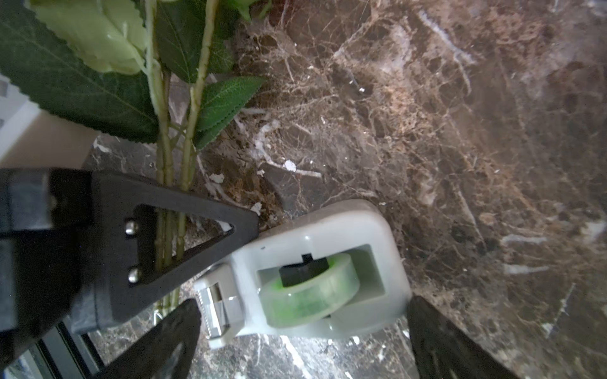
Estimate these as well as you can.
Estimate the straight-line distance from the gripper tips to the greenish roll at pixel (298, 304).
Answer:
It measures 0.3 centimetres.
